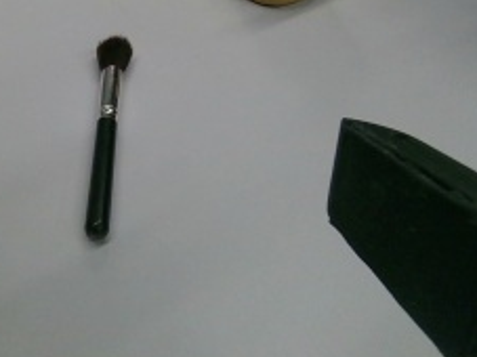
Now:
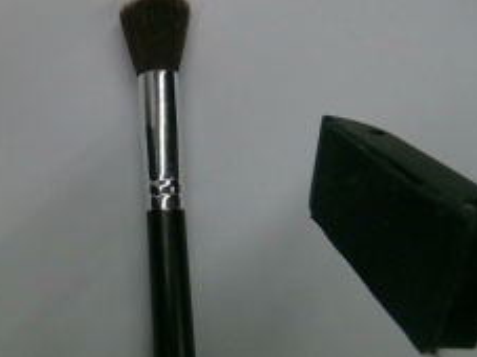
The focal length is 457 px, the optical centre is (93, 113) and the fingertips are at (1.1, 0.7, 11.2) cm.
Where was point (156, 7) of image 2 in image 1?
[116, 41]
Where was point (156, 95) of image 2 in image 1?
[108, 75]
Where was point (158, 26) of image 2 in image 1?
[117, 47]
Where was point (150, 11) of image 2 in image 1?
[113, 42]
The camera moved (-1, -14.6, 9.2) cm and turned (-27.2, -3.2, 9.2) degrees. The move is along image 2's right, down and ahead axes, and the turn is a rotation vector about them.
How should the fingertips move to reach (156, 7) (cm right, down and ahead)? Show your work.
In image 1: (116, 41)
Lens distortion: small
With the camera's turn undone = (116, 41) rotated by (27.2, 3.2, -9.2) degrees = (115, -227)
Shift in y = -227 - 7 = -234 px
Pixels from centre = -227 - 113 = -340 px
Depth = (focal length * move down - pixels from centre * move ahead) / shift = (457 * (-14.6) - (-340) * 9.2) / (-234) = (-6672.2 - (-3128)) / (-234) = -3544.2 / (-234) = 15.1 cm
Right of the camera = (x - centre x) * depth / focal length = (156 - 93) * 15.1 / 457 = 2.1 cm
Down from the camera = (y - centre y) * depth / focal length = (7 - 113) * 15.1 / 457 = -3.5 cm
Offset = (right, down, depth) - fingertips = (2.1, -3.5, 15.1) - (1.1, 0.7, 11.2) = (1.0, -4.2, 3.9) cm
Is that point where the fingertips would close? no
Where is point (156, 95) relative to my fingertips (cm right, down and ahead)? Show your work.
In image 1: (108, 75)
Lens distortion: small
With the camera's turn undone = (108, 75) rotated by (27.2, 3.2, -9.2) degrees = (112, -176)
Shift in y = -176 - 95 = -271 px
Pixels from centre = -176 - 113 = -289 px
Depth = (focal length * move down - pixels from centre * move ahead) / shift = (457 * (-14.6) - (-289) * 9.2) / (-271) = (-6672.2 - (-2658.8)) / (-271) = -4013.4 / (-271) = 14.8 cm
Right of the camera = (x - centre x) * depth / focal length = (156 - 93) * 14.8 / 457 = 2.0 cm
Down from the camera = (y - centre y) * depth / focal length = (95 - 113) * 14.8 / 457 = -0.6 cm
Offset = (right, down, depth) - fingertips = (2.0, -0.6, 14.8) - (1.1, 0.7, 11.2) = (0.9, -1.3, 3.6) cm
Is that point where the fingertips would close? no
